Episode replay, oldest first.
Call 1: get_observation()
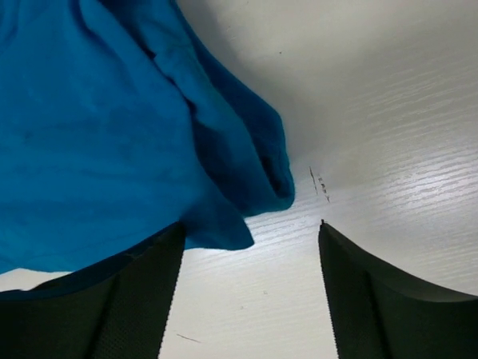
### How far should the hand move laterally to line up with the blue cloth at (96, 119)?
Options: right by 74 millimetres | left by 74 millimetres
left by 74 millimetres

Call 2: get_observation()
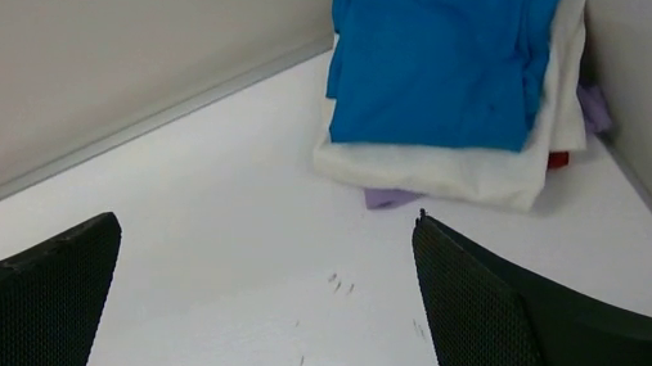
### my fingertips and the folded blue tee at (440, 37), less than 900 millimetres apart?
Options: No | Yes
Yes

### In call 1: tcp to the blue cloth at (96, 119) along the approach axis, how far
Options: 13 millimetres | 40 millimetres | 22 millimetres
40 millimetres

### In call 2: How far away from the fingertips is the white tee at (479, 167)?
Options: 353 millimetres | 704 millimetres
353 millimetres

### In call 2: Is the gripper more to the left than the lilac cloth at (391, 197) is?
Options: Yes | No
Yes

